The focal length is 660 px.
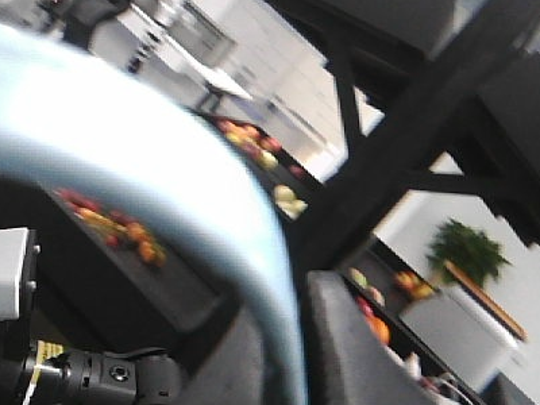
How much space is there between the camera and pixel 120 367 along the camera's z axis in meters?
0.496

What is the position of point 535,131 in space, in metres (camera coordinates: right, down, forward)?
(0.332, -0.088, 0.823)

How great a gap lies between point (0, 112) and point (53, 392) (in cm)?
40.7

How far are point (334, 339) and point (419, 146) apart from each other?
97.0 cm

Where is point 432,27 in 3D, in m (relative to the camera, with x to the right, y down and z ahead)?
(0.218, -0.234, 0.874)

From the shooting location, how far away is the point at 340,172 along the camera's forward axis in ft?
3.660

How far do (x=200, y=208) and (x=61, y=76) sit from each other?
23mm

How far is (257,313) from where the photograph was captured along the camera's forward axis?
0.085 metres

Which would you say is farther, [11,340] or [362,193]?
[362,193]

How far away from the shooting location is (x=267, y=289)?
0.066 metres

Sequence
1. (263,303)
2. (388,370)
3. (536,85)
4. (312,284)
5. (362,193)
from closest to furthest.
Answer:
(263,303)
(388,370)
(312,284)
(536,85)
(362,193)

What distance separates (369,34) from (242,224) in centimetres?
91.7

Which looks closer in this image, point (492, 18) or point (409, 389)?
point (409, 389)

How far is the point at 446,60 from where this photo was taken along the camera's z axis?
883 millimetres

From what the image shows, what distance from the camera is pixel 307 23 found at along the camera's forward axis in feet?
2.953

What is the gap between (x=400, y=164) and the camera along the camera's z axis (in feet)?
3.470

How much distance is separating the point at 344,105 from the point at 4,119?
3.251 feet

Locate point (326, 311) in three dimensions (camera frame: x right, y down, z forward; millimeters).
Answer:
(8, 16, 102)

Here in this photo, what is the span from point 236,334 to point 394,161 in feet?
3.240

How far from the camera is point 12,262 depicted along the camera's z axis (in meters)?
0.346

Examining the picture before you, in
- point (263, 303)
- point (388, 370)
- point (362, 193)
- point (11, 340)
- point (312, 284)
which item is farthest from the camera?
point (362, 193)

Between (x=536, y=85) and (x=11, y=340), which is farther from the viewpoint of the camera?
(x=536, y=85)

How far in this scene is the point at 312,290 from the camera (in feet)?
0.368
